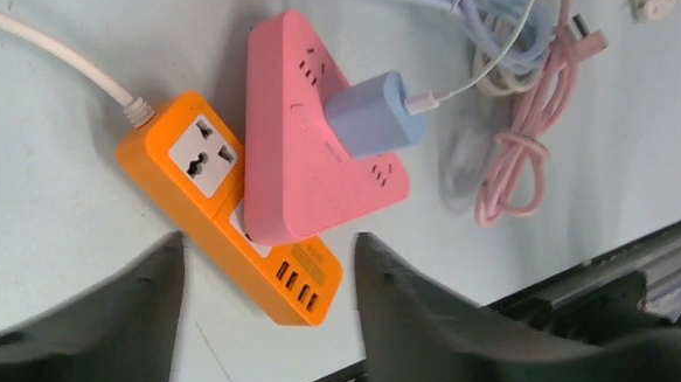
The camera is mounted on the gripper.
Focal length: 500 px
### Suppose the image is mirrored so that its left and right trade places. Is the orange power strip at <200, 160> then on the left or right side?
[A] left
[B] right
[B] right

### To have a horizontal scan of the image reach the orange power strip at <200, 160> before the pink triangular power strip at <308, 146>, should it begin at the left or right edge?
[A] right
[B] left
[B] left

